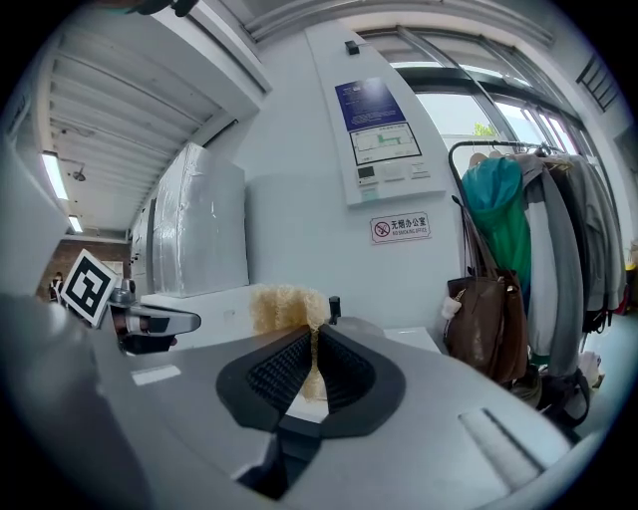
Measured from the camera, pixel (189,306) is 42.0 centimetres away.
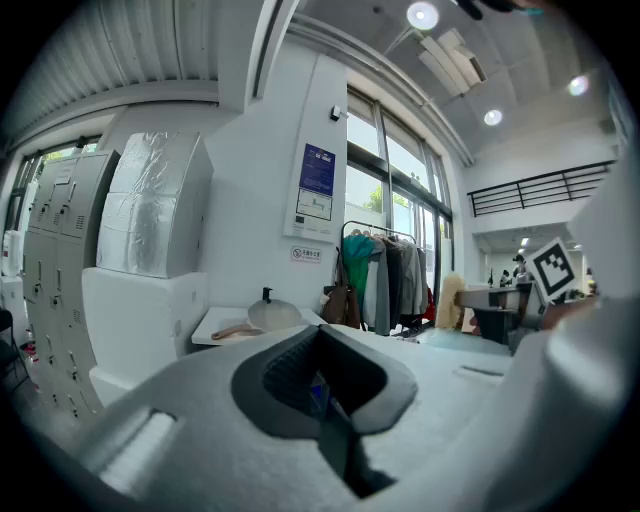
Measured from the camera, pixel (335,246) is 126.3 centimetres away.
